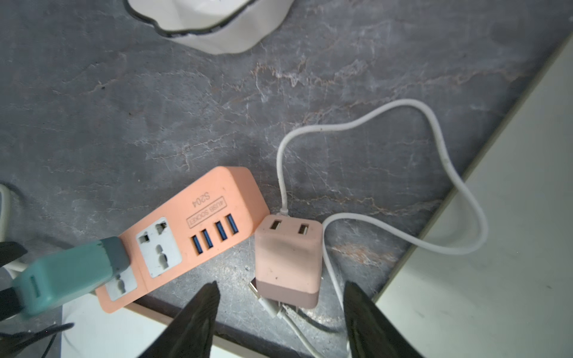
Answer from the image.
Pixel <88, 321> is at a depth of 199 millimeters.
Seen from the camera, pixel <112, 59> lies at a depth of 199 millimeters.
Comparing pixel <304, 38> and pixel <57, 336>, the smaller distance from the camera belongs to pixel <304, 38>.
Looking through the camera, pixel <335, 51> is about 139 millimeters away.
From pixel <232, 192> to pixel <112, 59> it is 194 millimeters.
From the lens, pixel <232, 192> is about 131 millimeters away.
